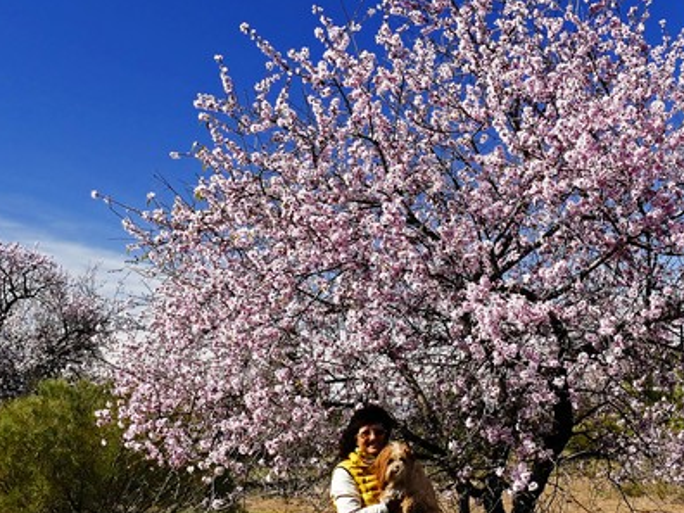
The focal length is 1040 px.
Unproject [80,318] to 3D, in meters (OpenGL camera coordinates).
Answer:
(-6.98, -1.69, -30.01)

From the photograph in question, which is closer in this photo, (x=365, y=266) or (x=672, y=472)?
(x=365, y=266)

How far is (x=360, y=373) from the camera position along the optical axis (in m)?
7.89

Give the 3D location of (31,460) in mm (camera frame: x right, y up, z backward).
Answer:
(-3874, -2598, -14172)

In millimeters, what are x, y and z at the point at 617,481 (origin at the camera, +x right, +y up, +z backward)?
(2343, -1918, -8640)

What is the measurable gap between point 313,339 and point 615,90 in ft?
9.76

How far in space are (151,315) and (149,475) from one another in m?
6.05

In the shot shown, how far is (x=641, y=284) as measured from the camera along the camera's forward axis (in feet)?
24.7

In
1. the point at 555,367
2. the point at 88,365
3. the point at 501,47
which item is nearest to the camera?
the point at 555,367

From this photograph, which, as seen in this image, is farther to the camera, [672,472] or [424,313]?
[672,472]

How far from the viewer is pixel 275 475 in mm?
8301

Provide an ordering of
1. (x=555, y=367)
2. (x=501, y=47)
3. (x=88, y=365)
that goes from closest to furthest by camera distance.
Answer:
(x=555, y=367) → (x=501, y=47) → (x=88, y=365)

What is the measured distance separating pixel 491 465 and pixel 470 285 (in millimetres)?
1639

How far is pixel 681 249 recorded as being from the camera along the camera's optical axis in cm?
716

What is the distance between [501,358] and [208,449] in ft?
9.43

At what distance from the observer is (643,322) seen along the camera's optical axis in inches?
291

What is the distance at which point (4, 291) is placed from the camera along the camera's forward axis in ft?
99.8

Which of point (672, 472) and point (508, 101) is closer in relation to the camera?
point (508, 101)

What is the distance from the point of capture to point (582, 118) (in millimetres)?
7208

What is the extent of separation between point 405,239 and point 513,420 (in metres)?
1.56

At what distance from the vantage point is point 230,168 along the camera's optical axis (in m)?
8.73

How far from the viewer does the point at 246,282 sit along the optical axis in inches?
320

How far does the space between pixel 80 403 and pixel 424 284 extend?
847 cm
